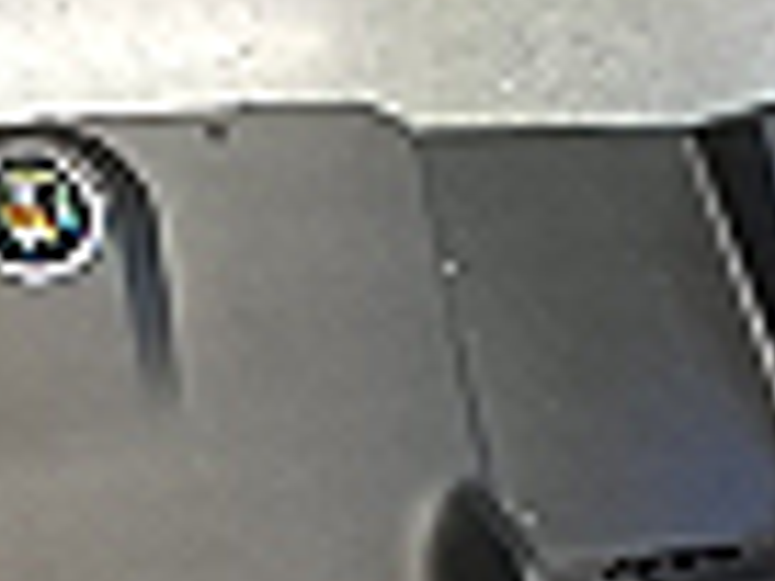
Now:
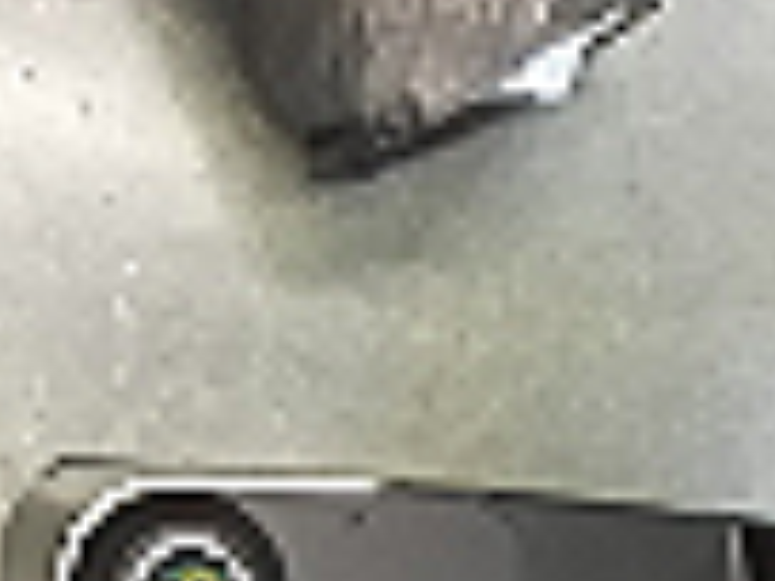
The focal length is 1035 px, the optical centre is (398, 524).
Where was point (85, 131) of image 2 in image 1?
out of view
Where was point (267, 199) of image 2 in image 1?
out of view
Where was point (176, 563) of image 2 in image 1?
[9, 178]
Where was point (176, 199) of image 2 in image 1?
out of view
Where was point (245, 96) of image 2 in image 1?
out of view
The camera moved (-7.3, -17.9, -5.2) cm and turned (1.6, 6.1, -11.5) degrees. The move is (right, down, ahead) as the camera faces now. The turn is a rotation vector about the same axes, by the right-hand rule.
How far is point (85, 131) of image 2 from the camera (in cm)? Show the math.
Match in image 1: out of view, so can't triangulate
Depth by eye ≈ 75.3 cm
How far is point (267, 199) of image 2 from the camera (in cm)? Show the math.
Match in image 1: out of view, so can't triangulate
Depth by eye ≈ 80.0 cm
